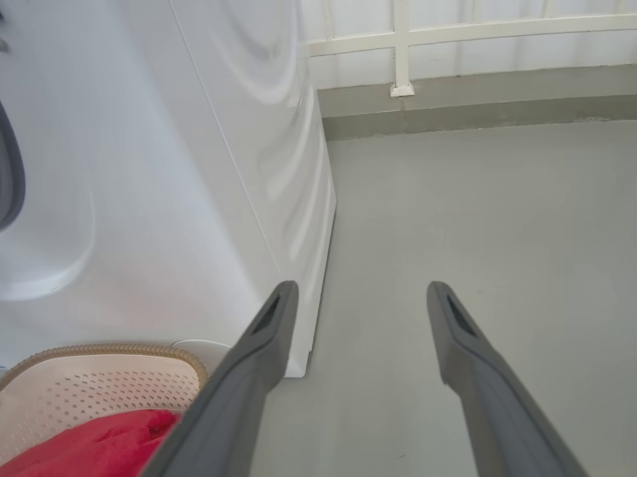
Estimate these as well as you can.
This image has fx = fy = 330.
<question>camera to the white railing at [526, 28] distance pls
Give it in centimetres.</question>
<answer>The depth is 73.6cm.</answer>
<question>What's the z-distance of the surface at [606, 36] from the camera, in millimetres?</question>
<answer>I'd estimate 806mm.</answer>
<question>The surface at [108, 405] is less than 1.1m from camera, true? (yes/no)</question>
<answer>yes</answer>
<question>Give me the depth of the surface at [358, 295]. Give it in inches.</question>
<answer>That's 20.8in.</answer>
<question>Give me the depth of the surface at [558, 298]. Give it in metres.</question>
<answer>0.450m or so.</answer>
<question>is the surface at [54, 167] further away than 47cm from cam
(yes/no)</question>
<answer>no</answer>
